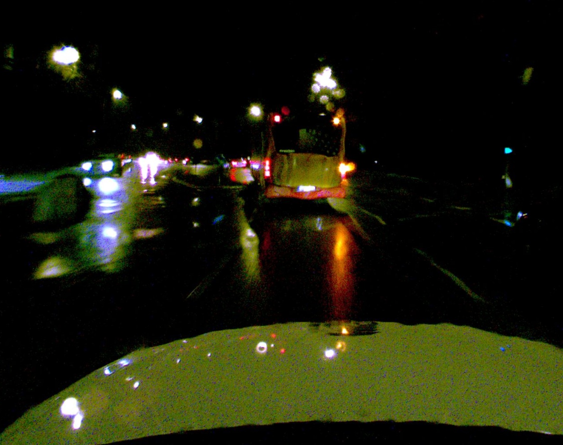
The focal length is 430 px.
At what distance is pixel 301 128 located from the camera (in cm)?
1282

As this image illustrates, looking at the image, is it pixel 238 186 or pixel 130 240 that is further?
pixel 238 186

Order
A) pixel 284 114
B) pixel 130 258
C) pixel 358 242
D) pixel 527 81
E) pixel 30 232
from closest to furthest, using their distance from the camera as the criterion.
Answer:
pixel 130 258
pixel 358 242
pixel 30 232
pixel 284 114
pixel 527 81

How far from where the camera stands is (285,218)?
1307cm

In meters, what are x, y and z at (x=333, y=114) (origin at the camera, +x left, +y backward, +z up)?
(-1.65, -12.95, 3.28)

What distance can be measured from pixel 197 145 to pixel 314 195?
10.7m

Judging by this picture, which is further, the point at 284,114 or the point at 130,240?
the point at 284,114

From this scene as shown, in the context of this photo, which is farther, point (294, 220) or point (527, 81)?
point (527, 81)

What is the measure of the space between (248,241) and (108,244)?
238 centimetres

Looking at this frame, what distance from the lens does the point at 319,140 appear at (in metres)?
12.9

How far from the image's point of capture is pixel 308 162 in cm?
1295

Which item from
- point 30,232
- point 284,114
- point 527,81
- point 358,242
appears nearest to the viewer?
point 358,242

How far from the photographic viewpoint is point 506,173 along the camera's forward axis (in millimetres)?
25739

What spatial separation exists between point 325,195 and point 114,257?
735cm

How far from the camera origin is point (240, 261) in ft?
22.8

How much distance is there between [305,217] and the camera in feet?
42.8

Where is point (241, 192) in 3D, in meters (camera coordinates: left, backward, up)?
(1.68, -19.60, 1.35)

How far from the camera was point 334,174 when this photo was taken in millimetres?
13046

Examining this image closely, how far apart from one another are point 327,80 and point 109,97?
64.9 ft

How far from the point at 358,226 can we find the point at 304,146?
3937 mm

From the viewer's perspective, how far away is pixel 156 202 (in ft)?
49.4

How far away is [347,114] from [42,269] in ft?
29.9

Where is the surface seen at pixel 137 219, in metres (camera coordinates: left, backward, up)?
(3.35, -10.95, 0.11)
